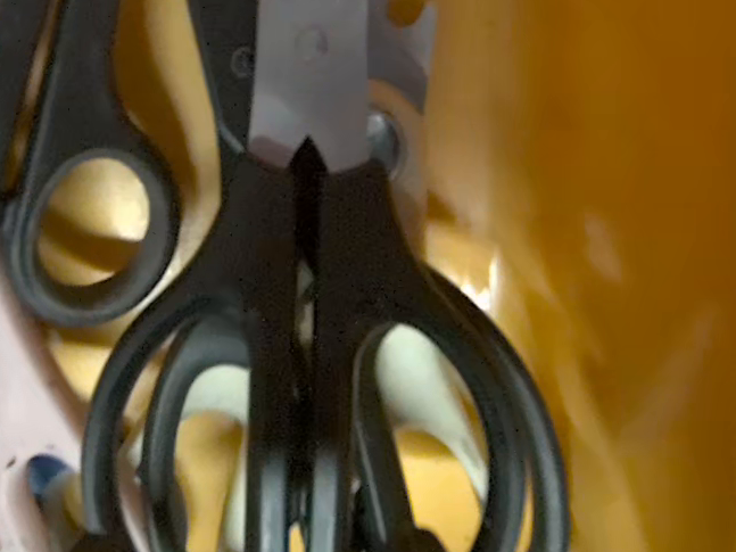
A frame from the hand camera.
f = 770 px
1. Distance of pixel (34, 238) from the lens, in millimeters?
About 123 mm.
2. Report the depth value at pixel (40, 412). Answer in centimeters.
About 13.4 cm.
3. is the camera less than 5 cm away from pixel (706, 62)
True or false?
False.
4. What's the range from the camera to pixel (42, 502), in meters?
About 0.143 m.
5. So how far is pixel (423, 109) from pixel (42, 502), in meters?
About 0.098 m.
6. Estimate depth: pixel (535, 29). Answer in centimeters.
About 12.6 cm.
